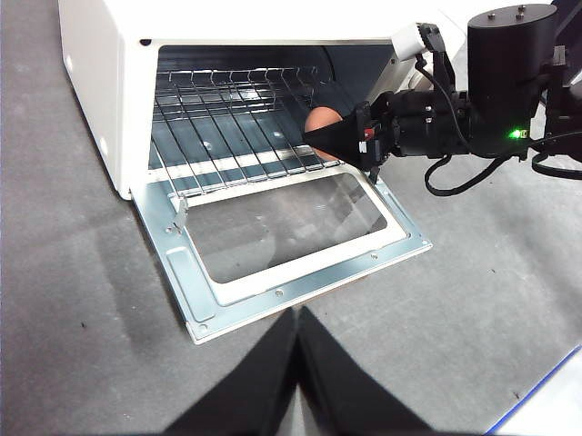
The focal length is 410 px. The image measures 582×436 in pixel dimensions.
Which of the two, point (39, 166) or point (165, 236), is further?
point (39, 166)

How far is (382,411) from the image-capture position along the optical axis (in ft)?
0.224

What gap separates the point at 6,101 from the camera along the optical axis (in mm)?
449

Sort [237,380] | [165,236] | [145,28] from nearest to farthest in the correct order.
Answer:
[237,380], [145,28], [165,236]

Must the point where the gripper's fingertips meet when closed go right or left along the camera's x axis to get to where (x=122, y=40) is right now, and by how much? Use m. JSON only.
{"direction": "left", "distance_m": 0.117}

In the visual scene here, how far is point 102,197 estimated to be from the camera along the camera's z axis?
418 mm

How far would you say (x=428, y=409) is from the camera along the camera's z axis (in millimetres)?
403

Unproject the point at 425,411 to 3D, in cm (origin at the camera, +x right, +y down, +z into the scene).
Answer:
(12.2, 18.7, 40.0)

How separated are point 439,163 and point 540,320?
0.865ft

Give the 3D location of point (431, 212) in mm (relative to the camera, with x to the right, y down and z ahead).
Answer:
(188, -9, 583)

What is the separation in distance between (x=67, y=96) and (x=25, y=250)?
0.684ft

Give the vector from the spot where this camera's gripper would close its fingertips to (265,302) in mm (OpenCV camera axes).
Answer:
(-30, 44, 242)

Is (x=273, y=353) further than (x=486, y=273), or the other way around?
(x=486, y=273)

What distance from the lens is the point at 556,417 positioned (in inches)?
17.56

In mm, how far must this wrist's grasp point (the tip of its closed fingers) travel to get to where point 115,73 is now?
263

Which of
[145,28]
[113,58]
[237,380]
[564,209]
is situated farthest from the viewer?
[564,209]

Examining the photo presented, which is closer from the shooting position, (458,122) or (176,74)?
(458,122)

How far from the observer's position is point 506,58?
0.297 meters

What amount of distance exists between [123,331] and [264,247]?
0.162m

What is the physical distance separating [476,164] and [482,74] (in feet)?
1.351

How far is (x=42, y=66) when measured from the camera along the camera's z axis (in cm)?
49.5

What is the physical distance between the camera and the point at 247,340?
1.258 feet

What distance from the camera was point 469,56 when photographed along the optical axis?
1.045ft

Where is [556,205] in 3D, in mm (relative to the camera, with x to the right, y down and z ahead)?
(439, -22, 705)

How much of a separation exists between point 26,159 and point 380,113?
35.4cm

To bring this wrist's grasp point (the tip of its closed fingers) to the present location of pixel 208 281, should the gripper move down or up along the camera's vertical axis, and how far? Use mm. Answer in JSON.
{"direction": "down", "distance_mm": 25}

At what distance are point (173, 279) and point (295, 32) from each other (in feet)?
0.740
